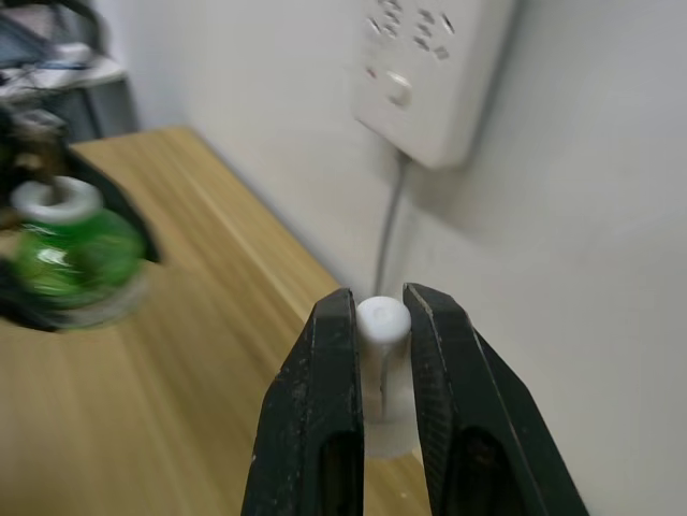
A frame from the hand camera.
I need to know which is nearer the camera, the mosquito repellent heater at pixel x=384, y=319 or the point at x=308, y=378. The point at x=308, y=378.
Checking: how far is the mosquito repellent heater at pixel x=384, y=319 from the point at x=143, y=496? 273 mm.
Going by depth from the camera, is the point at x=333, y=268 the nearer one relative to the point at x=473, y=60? No.
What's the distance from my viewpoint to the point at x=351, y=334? 76 mm.
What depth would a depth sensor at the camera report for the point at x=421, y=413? 76 mm.
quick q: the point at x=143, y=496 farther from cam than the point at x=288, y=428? Yes.
